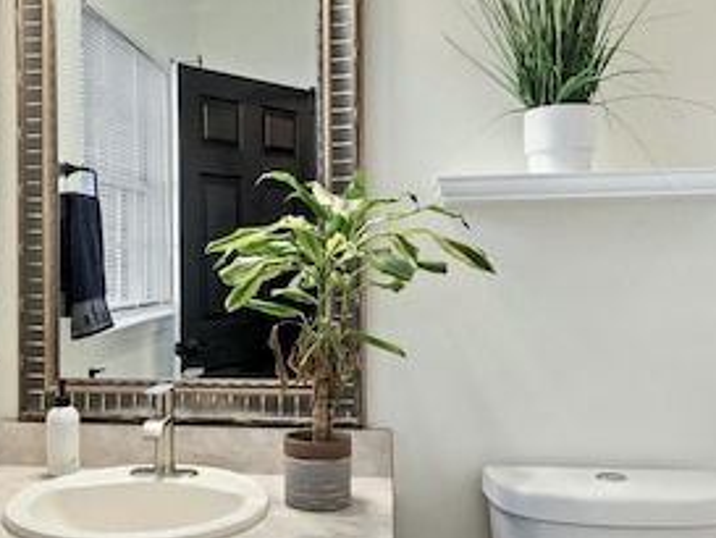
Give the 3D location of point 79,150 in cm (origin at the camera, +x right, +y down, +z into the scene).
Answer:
(-65, -27, 180)

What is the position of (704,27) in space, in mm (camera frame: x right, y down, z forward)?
(713, -501, 1776)

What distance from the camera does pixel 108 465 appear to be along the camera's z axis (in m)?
1.75

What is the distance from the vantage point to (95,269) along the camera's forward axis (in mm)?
1788

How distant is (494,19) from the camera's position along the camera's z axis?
178cm

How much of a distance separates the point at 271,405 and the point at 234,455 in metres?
0.14

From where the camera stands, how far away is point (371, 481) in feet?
5.62

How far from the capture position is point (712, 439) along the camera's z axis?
1.75m

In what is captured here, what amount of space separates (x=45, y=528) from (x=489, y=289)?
1.02 m

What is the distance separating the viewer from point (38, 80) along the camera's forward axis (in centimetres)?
180

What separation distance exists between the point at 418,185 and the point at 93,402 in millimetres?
899

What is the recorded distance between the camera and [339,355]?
4.99 ft

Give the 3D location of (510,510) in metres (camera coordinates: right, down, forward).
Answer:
(0.29, 0.48, 1.58)

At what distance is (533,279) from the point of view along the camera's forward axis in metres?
1.76

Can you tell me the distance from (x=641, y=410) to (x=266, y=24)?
116 cm

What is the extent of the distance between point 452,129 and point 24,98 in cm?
99

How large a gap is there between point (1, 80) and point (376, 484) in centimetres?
127

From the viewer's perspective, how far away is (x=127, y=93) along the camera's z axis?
1.80 meters
